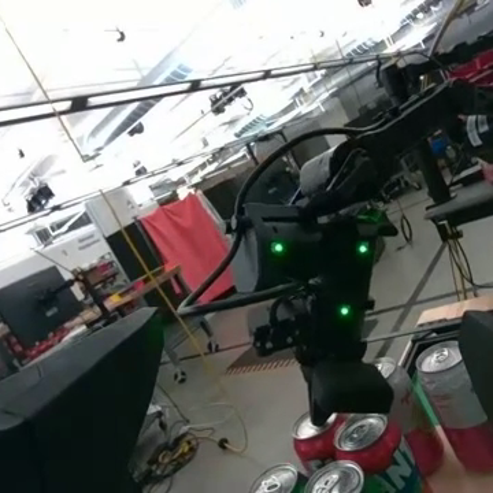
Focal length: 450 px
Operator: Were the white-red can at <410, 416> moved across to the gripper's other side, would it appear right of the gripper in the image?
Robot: no
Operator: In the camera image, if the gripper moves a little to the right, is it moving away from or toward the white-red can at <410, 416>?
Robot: toward
